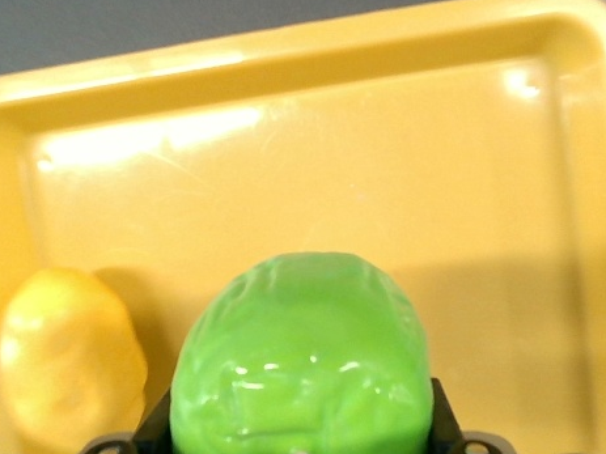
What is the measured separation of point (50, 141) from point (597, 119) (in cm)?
27.7

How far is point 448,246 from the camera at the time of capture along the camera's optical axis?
0.26 meters

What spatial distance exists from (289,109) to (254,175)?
0.04 meters

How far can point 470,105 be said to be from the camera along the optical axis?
252 millimetres

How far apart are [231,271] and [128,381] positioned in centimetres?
7.2

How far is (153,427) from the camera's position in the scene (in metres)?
0.13

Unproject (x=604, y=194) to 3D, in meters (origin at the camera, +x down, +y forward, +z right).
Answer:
(-0.015, 0.231, 0.142)

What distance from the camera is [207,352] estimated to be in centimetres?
11.2

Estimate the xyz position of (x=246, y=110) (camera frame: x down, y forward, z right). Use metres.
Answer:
(-0.060, 0.264, -0.029)

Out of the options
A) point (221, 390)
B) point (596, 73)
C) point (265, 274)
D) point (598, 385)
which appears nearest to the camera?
point (221, 390)

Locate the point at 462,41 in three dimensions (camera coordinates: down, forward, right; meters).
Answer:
(-0.090, 0.240, 0.077)

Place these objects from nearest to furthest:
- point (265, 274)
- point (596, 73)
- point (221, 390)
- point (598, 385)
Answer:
point (221, 390), point (265, 274), point (596, 73), point (598, 385)

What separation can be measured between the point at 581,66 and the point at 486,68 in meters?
0.04

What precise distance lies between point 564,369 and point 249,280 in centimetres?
20.5

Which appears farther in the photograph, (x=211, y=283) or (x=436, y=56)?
(x=211, y=283)

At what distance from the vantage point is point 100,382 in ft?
0.76

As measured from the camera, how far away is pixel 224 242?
27.0 centimetres

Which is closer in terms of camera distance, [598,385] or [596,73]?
[596,73]

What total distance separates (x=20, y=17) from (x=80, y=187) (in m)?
0.10

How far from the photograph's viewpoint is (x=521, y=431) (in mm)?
259

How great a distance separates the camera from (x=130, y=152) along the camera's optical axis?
0.892 ft

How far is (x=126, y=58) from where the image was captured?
0.795 ft

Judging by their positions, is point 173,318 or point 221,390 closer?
point 221,390
